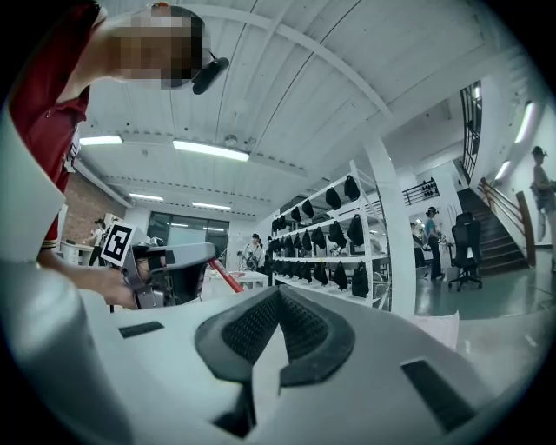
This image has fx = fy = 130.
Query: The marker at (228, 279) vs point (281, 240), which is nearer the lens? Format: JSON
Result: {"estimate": "marker at (228, 279)"}
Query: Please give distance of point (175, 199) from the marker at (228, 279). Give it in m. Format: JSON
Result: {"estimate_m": 5.20}
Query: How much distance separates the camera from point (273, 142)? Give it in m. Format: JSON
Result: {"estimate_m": 2.05}
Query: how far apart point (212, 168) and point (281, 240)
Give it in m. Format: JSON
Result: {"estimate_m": 2.22}
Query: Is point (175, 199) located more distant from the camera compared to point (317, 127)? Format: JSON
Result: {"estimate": true}
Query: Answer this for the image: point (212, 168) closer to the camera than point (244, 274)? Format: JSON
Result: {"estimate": false}
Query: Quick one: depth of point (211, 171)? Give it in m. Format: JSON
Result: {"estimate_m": 2.79}
